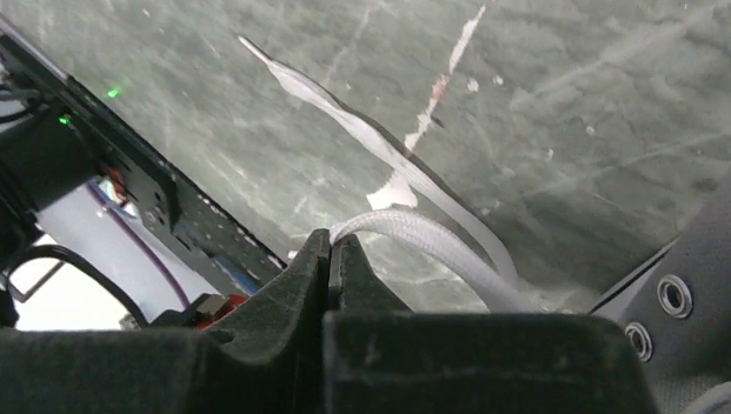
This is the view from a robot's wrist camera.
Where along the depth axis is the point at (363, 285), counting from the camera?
9.7 centimetres
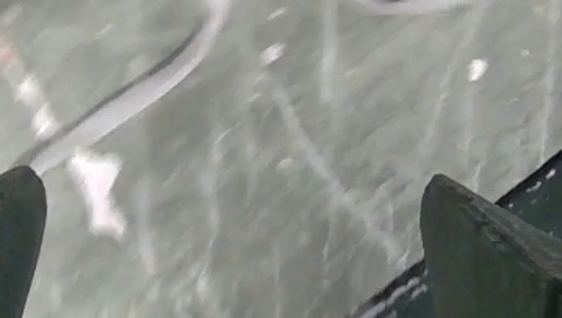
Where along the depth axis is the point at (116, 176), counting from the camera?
24.6 centimetres
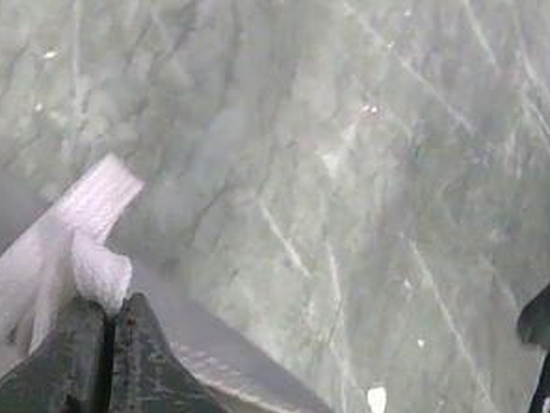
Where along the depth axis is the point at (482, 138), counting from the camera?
33.3 centimetres
